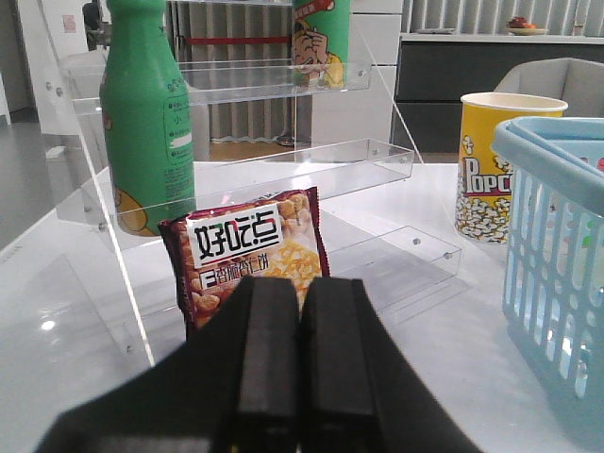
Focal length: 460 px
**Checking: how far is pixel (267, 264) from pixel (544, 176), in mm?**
Approximately 212 mm.

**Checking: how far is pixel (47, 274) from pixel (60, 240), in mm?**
Approximately 88 mm.

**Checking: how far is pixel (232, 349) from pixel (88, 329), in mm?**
Approximately 399 mm.

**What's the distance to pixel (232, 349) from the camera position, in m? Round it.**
0.08 m or so.

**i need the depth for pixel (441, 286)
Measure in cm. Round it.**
Maybe 51 cm.

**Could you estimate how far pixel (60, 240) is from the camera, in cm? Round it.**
Close to 59 cm.

